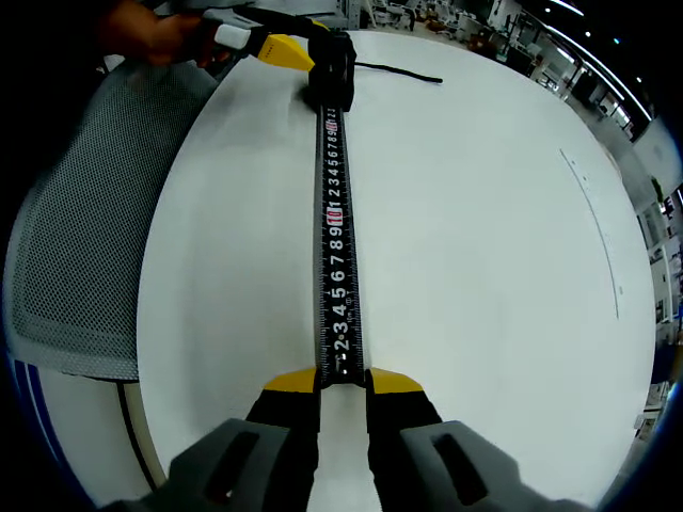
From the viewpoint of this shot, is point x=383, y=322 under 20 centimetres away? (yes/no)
Yes.
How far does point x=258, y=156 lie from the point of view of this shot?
Around 17.8 centimetres.
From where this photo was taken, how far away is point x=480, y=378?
That's 12.5 centimetres.
